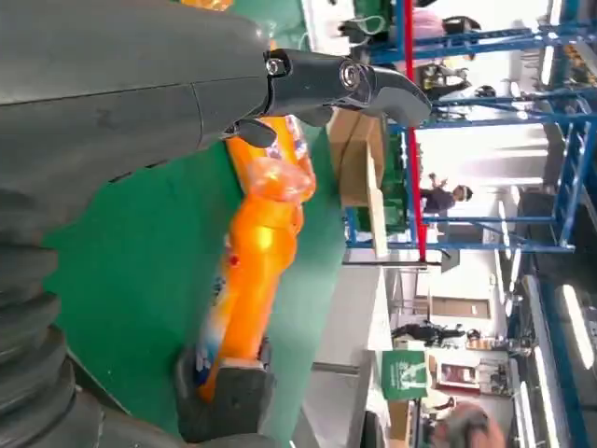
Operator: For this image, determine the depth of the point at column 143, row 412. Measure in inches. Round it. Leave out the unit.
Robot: 17
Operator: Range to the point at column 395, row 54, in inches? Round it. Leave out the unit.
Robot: 78
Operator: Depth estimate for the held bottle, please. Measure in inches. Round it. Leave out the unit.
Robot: 18
